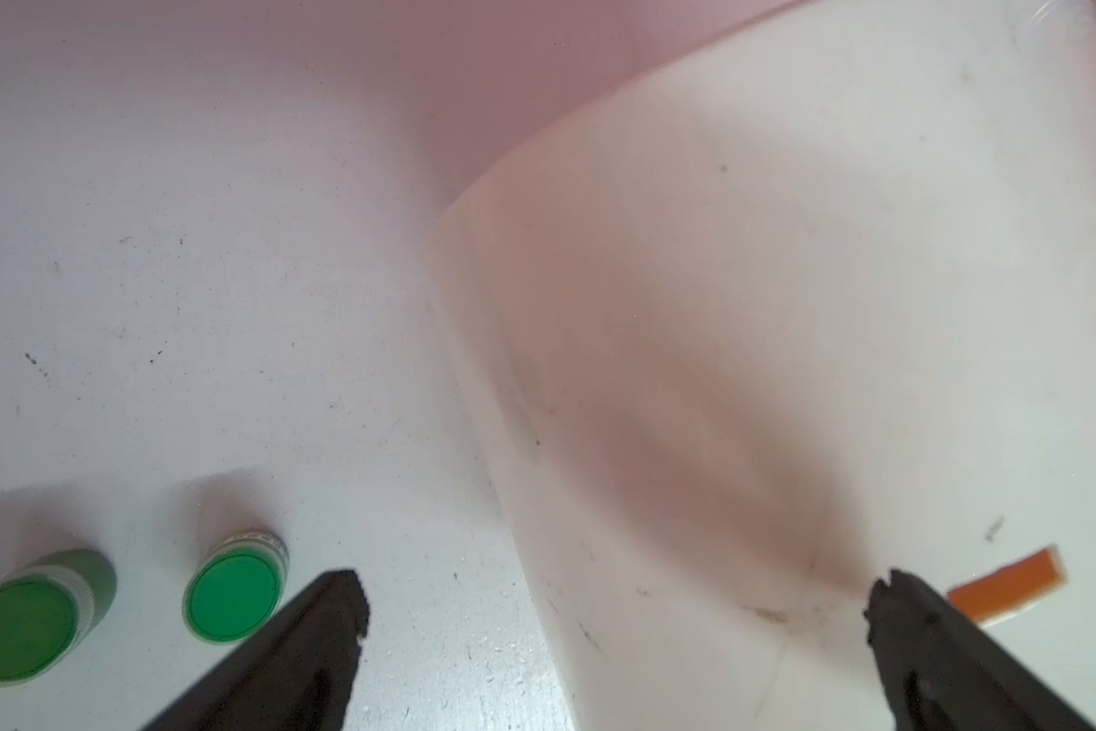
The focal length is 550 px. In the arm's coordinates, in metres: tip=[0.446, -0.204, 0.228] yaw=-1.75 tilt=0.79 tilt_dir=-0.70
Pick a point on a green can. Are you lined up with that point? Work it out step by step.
Green can: at (23, 624)
Going straight down, the gripper lands at: (427, 477)
Error right in the picture: about -0.137 m
Error up in the picture: about -0.037 m
Picture right, in the arm's axes = (cos(yaw), sin(yaw)) = (cos(-1.75), sin(-1.75)) = (-0.178, -0.984)
Picture up, in the arm's axes = (-sin(yaw), cos(yaw)) = (0.984, -0.178)
Move = error right * picture right + error up * picture up = -0.137 * (-0.178, -0.984) + (-0.037) * (0.984, -0.178) = (-0.012, 0.141) m
New position = tip + move = (0.446, -0.204) + (-0.012, 0.141) = (0.434, -0.063) m
Distance to move = sqrt((-0.012)^2 + 0.141^2) = 0.142 m
Lined up (within 0.02 m)? 0.142 >= 0.02, so no
